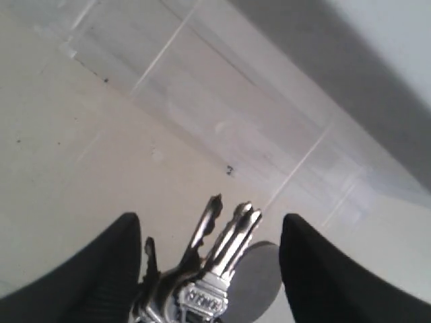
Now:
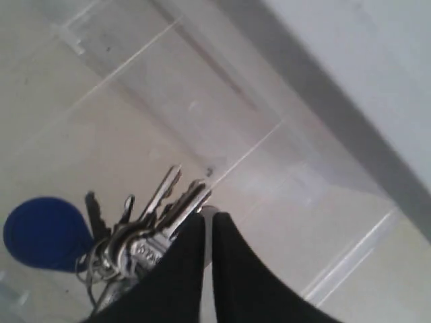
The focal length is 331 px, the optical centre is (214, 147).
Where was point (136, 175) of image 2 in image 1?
[145, 183]
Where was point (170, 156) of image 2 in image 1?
[181, 157]
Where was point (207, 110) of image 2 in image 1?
[219, 99]
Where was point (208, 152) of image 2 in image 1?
[224, 147]
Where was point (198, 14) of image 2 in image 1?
out of view
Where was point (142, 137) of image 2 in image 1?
[147, 139]
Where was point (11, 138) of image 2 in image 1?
out of view
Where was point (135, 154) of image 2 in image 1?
[140, 159]
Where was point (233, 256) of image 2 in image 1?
on the gripper
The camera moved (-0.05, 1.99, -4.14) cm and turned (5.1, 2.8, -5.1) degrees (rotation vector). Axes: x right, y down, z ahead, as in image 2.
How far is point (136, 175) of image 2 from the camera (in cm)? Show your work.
Match in image 1: (145, 183)
Lens distortion: small
Corrected for the turn = (145, 183) rotated by (-5.1, -2.8, 5.1) degrees = (123, 207)
Shift in y = 207 - 175 = 32 px
Pixels from centre = 207 - 147 = 60 px
Depth = (focal length · move down - pixels from centre · move ahead) / shift = (331 · 1.99 - 60 · (-4.14)) / 32 = (658.69 - (-248.4)) / 32 = 907.09 / 32 = 28.3 cm
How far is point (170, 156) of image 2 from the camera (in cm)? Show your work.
Match in image 1: (181, 157)
Lens distortion: small
Corrected for the turn = (181, 157) rotated by (-5.1, -2.8, 5.1) degrees = (162, 183)
Shift in y = 183 - 156 = 27 px
Pixels from centre = 183 - 147 = 36 px
Depth = (focal length · move down - pixels from centre · move ahead) / shift = (331 · 1.99 - 36 · (-4.14)) / 27 = (658.69 - (-149.04)) / 27 = 807.73 / 27 = 29.9 cm
